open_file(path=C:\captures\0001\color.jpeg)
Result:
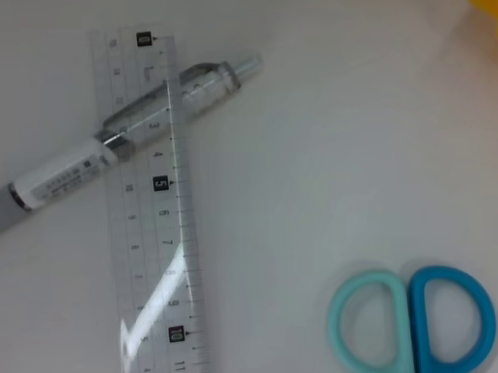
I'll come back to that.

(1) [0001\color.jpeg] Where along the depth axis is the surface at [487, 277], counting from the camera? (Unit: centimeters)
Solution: about 18.7 cm
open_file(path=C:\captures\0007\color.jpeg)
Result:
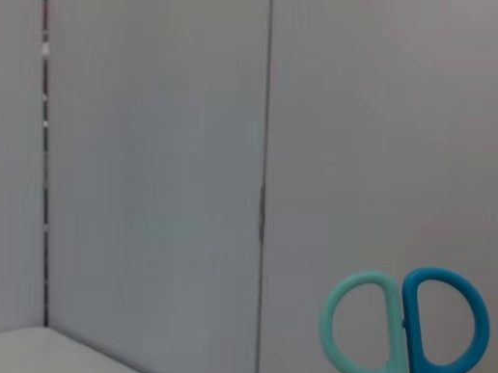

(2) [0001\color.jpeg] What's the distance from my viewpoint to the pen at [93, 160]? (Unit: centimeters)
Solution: about 19.9 cm
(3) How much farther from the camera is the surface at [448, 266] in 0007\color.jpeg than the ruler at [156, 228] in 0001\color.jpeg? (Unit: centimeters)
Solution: 18.0 cm
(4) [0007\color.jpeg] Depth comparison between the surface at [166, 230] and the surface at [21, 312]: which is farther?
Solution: the surface at [21, 312]
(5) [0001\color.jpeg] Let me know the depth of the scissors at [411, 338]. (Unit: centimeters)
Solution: about 18.4 cm
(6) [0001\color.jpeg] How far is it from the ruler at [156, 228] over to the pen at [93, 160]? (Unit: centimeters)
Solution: about 3.1 cm
